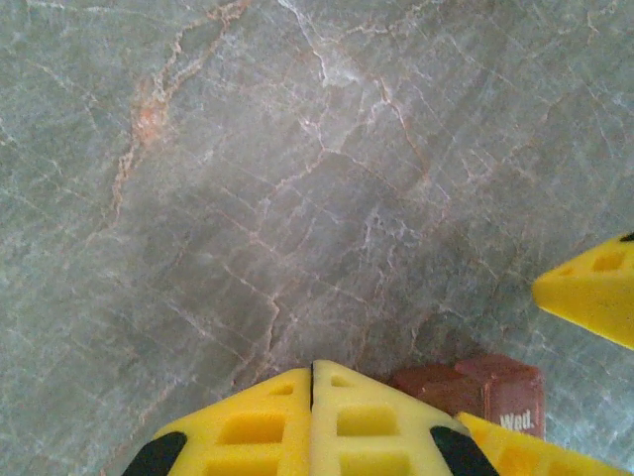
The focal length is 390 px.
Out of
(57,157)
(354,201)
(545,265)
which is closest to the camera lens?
(57,157)

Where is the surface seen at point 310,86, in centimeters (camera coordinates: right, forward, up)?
(-0.1, 13.9, 5.4)

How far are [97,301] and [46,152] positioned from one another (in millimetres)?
48

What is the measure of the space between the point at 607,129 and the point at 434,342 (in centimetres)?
13.0

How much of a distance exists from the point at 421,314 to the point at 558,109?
111mm

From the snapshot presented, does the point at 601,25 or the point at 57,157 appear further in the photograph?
the point at 601,25

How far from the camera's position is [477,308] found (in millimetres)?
164

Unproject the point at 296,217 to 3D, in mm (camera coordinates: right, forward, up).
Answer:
(-6, 140, 8)

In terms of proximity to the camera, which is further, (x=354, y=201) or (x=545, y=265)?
(x=545, y=265)

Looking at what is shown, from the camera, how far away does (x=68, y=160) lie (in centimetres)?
11.8

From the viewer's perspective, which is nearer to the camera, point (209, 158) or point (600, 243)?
point (209, 158)

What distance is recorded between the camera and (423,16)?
0.492 feet

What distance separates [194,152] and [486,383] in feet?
0.428

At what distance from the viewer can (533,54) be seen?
0.545ft

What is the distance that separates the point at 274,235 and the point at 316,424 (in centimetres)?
8.3

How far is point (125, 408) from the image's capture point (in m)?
0.126

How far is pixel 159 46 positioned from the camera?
0.124m

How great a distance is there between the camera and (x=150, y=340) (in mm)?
127

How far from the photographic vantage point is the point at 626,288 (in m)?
0.134

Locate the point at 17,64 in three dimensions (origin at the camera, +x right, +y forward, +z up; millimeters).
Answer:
(-86, 113, 51)

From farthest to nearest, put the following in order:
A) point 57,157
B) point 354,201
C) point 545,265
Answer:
1. point 545,265
2. point 354,201
3. point 57,157

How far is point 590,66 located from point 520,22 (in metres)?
0.043

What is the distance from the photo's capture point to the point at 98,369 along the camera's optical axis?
0.405ft
